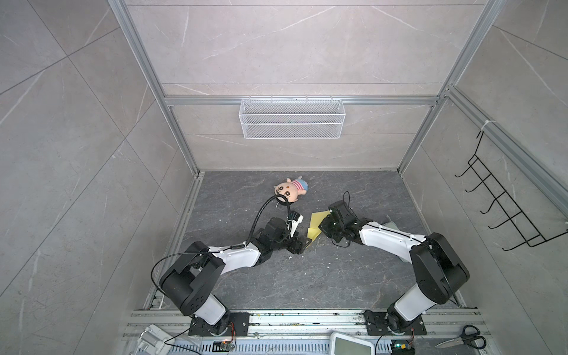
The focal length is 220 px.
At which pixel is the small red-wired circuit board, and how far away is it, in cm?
(223, 345), 71.2 cm
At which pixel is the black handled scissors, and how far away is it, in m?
(470, 334), 0.730 m
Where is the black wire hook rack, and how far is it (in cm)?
(530, 235), 60.4 cm
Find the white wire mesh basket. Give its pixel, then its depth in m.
(312, 122), 0.959 m
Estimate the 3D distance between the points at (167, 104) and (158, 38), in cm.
24.3
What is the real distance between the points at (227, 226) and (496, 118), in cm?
109.7
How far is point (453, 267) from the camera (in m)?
0.479
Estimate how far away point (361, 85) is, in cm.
90.7
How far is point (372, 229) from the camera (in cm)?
61.9
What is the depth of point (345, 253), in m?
0.920
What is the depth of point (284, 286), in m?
0.833
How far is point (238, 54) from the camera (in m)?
0.810
